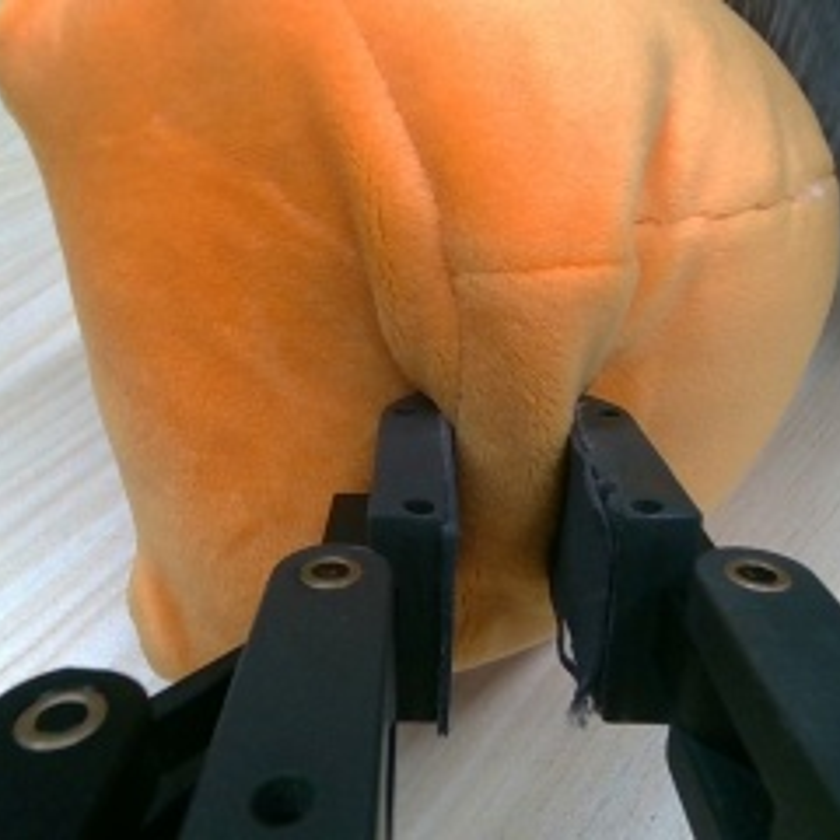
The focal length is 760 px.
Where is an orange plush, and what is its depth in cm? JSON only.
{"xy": [477, 201], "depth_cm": 8.5}
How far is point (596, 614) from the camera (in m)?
0.079
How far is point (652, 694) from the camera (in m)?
0.078
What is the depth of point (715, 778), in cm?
6.8
